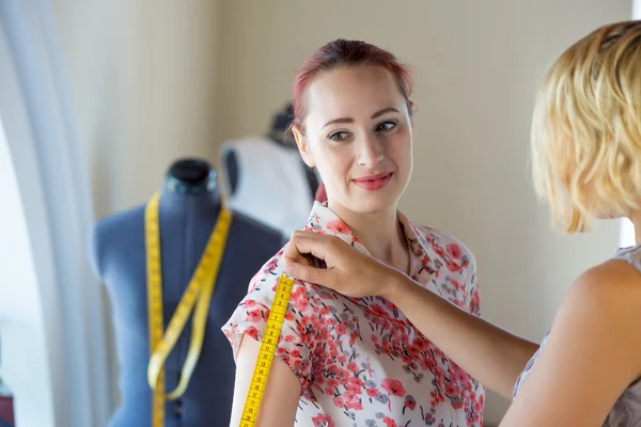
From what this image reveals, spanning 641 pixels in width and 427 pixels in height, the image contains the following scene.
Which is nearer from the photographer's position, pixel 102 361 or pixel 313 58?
pixel 313 58

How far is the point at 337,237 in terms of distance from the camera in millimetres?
1434

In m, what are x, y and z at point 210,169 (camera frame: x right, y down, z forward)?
(-0.34, -0.14, 2.57)

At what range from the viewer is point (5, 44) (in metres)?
2.59

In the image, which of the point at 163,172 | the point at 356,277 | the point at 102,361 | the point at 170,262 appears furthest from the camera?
the point at 163,172

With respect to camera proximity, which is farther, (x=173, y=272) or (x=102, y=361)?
(x=102, y=361)

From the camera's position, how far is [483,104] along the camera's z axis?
451 cm

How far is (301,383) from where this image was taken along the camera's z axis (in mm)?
1390

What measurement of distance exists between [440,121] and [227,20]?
1356 mm

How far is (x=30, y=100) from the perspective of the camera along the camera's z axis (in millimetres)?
2768

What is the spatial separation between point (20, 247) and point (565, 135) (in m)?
2.03

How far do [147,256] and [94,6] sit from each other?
4.22 feet

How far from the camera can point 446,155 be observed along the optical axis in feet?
15.1

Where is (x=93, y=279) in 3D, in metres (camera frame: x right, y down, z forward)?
(-0.85, 0.25, 3.15)

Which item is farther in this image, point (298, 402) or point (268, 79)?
point (268, 79)

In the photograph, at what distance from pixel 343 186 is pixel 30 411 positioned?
1.83 m

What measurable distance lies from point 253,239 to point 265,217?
4.03 ft

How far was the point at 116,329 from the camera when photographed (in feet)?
8.48

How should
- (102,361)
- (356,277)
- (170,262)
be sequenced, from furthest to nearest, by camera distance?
(102,361)
(170,262)
(356,277)

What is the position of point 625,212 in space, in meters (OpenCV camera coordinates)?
(0.45, 0.00, 1.25)

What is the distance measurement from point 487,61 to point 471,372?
3.21 meters

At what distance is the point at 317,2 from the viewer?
15.4ft

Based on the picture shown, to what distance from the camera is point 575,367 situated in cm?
111
